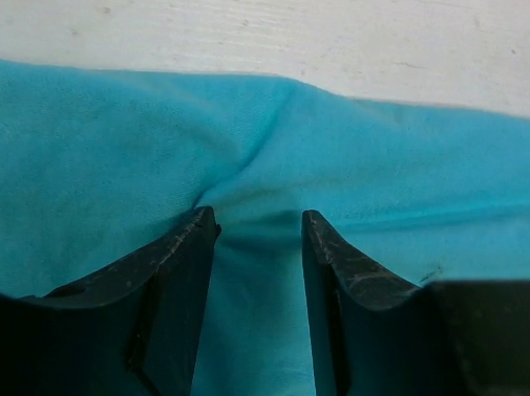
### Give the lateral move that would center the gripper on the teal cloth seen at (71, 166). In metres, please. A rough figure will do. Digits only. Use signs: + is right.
-0.06

